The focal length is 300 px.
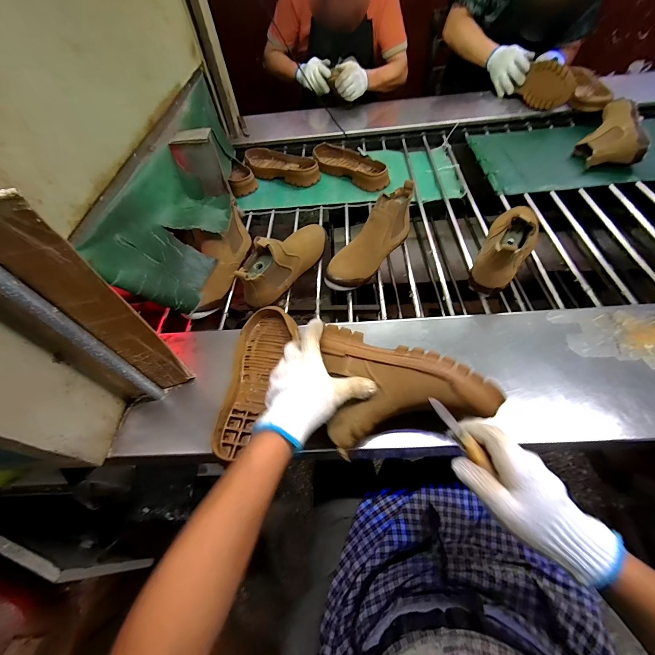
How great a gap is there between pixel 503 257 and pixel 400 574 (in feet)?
1.768

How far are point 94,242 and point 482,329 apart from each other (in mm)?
679

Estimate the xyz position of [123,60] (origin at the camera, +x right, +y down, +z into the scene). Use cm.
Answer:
(-38.9, -50.9, 58.1)

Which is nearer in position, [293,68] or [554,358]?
[554,358]

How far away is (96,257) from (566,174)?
1143mm

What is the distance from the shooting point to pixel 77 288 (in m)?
0.351

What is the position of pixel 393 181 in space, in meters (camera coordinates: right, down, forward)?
(0.204, -0.454, 0.947)

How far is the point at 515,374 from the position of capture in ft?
1.657

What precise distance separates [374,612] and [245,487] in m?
0.279

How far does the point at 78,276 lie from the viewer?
0.337 metres

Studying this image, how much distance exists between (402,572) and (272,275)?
1.767ft

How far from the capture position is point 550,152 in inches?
36.49

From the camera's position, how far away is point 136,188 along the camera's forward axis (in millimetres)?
592

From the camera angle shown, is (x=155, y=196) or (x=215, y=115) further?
(x=215, y=115)

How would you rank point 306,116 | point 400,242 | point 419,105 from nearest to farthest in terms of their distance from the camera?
point 400,242, point 419,105, point 306,116

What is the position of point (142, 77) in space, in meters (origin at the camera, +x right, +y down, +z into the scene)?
(-0.382, -0.514, 0.627)

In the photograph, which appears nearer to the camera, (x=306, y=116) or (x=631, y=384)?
(x=631, y=384)

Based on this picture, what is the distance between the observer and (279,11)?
116.7 cm

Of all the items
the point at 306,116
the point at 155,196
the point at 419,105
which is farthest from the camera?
the point at 306,116

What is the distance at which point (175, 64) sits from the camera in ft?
2.468

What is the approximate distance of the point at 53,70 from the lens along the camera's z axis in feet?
1.441

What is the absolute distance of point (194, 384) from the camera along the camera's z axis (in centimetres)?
55.6

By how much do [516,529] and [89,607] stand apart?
102.0 cm
